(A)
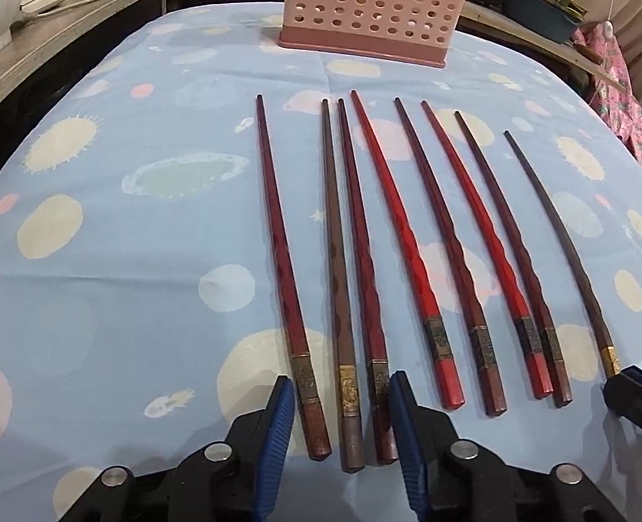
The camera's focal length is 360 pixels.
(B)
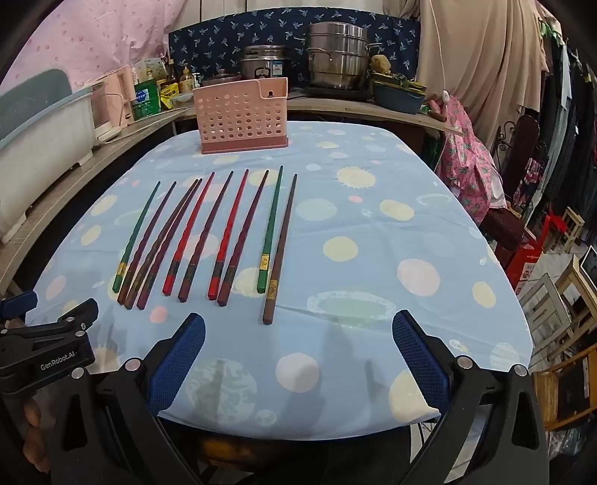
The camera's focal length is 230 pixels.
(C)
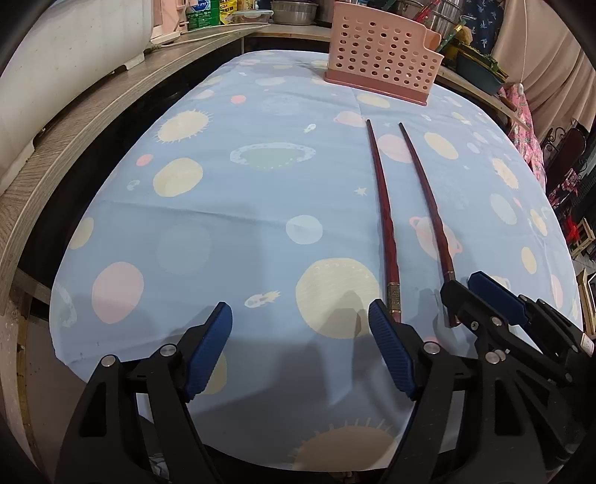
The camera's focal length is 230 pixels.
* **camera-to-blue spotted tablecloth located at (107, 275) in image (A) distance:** 14.6 cm.
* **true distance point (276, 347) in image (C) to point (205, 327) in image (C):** 4.4 cm.
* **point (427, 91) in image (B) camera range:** 88.9 cm.
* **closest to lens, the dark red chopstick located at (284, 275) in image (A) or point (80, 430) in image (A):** Point (80, 430) in image (A).
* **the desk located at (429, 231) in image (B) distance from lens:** 25.0 cm.
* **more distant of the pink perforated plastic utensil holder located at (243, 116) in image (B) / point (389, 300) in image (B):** The pink perforated plastic utensil holder located at (243, 116) in image (B).
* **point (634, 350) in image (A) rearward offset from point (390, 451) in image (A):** 3.7 cm.
